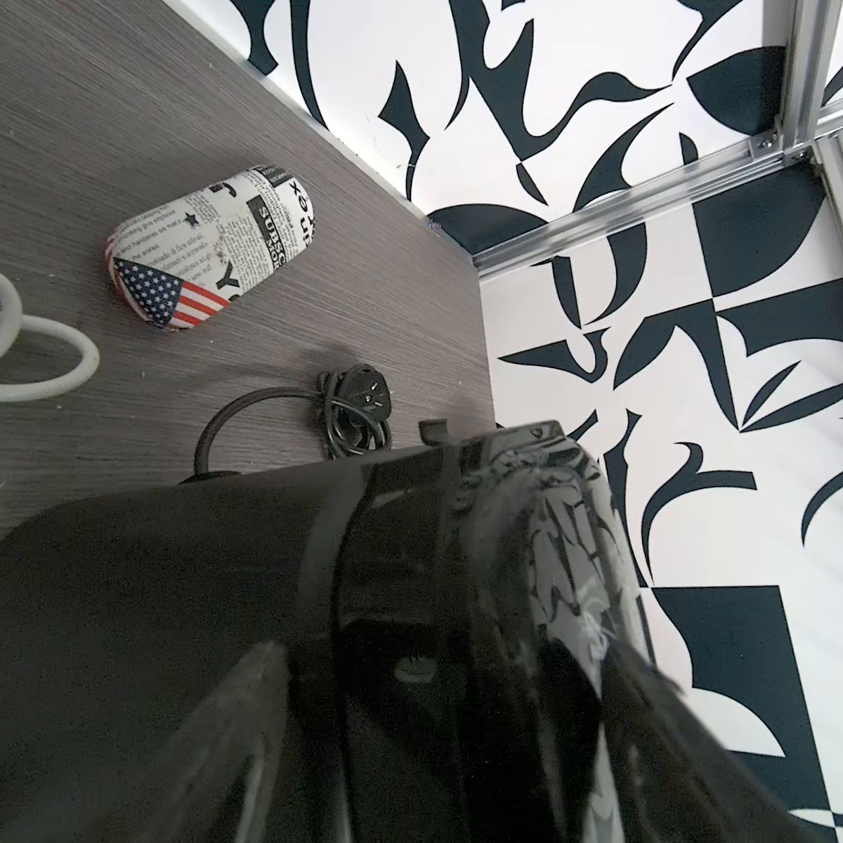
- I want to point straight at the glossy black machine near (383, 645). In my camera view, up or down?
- Up
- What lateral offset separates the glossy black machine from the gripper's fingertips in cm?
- Left: 0.9 cm
